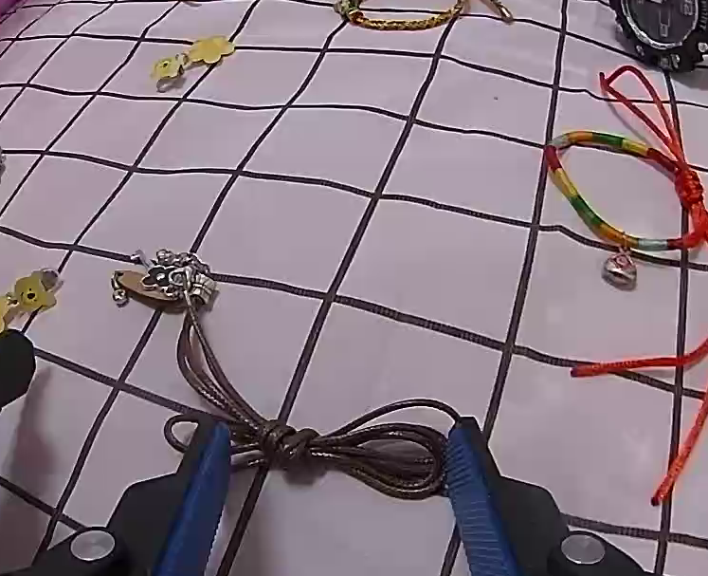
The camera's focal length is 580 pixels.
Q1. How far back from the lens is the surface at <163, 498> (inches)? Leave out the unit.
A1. 3.5

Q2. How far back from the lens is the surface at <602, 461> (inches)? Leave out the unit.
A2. 4.8

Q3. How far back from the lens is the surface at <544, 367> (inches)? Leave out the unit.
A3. 5.4

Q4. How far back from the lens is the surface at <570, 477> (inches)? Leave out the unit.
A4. 4.8

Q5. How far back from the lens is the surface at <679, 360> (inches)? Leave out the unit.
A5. 5.3

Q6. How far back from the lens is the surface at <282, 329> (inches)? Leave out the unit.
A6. 5.9

